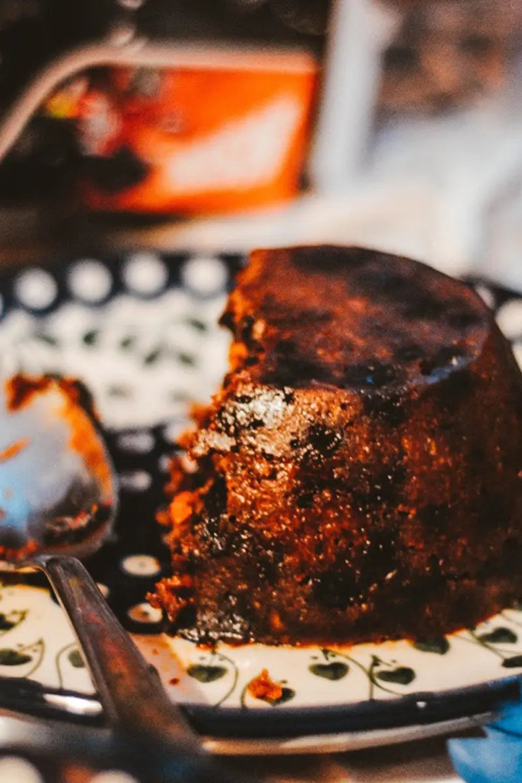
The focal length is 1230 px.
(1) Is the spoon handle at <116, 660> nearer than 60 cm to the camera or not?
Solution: yes
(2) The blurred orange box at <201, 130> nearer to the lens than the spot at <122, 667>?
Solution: no
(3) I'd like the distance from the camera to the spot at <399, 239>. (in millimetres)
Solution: 622 mm
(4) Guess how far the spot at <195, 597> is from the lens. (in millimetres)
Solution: 345 mm
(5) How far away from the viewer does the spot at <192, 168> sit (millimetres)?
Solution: 580 mm
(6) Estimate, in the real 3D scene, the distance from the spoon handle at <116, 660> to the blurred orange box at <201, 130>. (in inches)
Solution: 13.0 in
